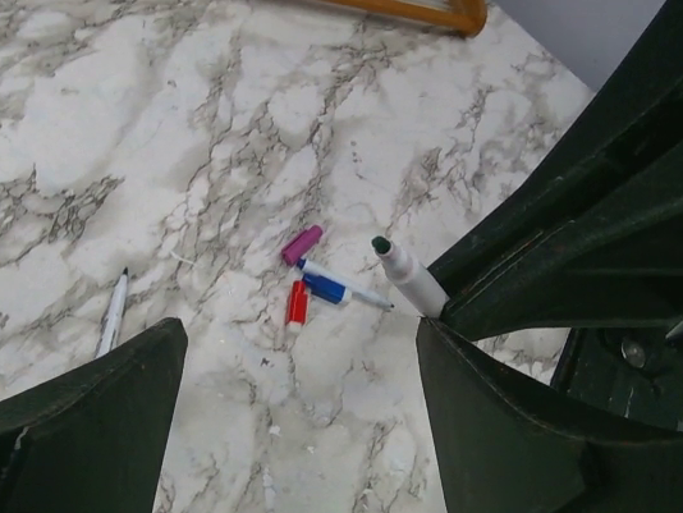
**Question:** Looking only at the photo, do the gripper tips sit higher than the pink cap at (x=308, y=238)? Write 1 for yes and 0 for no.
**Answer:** 0

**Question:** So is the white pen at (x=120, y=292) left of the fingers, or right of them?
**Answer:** left

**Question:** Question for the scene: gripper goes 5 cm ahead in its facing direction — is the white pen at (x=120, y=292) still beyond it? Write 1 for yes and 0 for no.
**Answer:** 1

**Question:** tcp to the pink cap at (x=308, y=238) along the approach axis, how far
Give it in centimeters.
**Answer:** 19 cm

